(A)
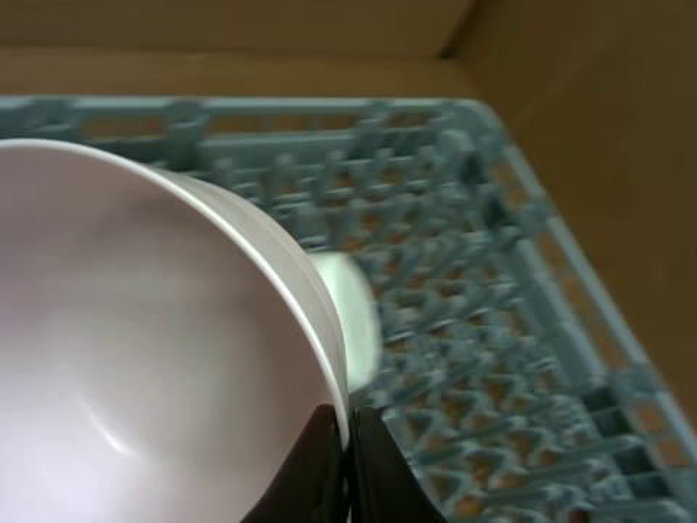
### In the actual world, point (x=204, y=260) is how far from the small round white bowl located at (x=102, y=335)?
4.2 cm

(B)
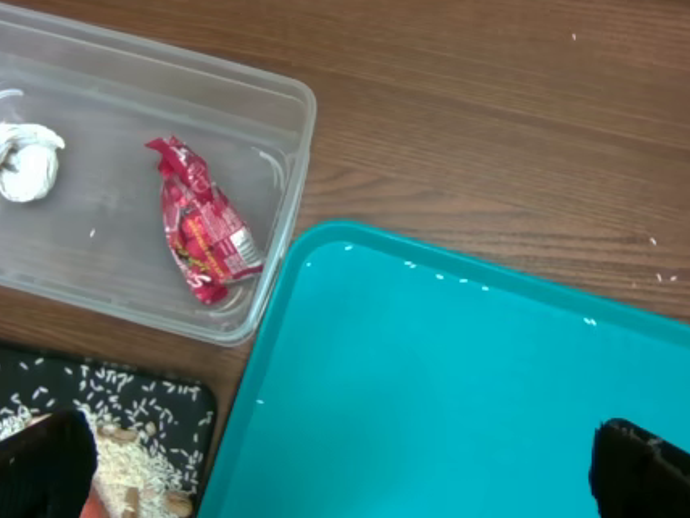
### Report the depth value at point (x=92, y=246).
42.9 cm

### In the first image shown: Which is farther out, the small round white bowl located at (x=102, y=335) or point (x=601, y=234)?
Point (x=601, y=234)

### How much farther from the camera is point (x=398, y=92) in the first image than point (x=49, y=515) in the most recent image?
59.2 cm

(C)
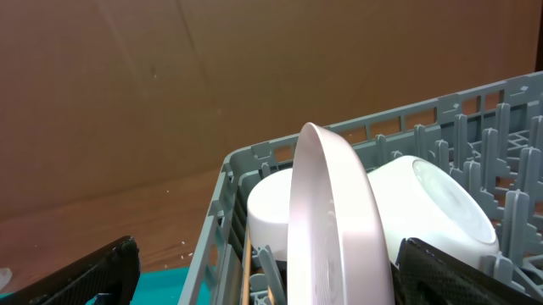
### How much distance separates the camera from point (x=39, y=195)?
70.0 cm

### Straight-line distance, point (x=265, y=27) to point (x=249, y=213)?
39.0 cm

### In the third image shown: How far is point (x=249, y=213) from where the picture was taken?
29.1 cm

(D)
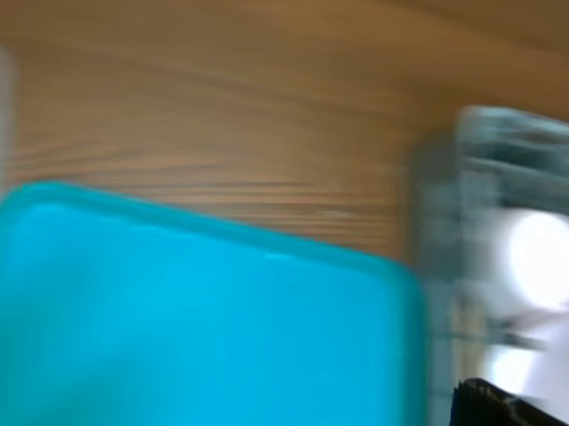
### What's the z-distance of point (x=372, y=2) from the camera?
62.0 cm

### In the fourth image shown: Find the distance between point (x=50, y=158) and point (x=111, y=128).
6.3 cm

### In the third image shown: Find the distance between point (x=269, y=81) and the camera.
57.6 cm

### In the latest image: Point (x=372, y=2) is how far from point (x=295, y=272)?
35.3 cm

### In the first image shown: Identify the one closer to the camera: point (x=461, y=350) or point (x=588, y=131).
Point (x=461, y=350)

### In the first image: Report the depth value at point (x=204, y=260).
13.2 cm

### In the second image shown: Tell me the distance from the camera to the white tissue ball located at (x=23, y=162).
41.0 cm

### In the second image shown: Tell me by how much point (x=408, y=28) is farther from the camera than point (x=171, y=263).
6.6 cm

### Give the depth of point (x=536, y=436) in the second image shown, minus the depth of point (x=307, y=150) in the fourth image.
-11.1 cm

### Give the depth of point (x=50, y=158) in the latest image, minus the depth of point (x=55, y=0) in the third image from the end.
-6.5 cm

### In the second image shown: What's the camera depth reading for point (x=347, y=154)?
46.5 cm

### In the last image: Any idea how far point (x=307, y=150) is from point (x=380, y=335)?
20.4 cm

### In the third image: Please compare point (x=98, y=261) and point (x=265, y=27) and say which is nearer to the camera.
Point (x=98, y=261)

